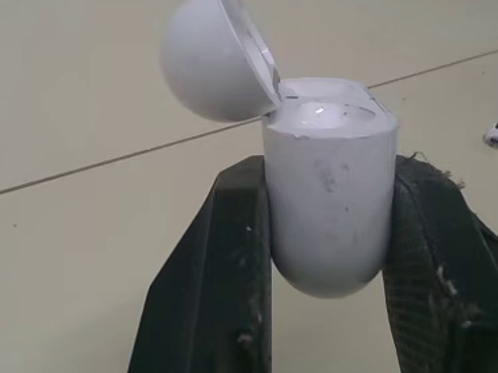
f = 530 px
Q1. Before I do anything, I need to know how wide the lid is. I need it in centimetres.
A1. 1.6

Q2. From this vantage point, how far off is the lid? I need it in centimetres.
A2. 7.5

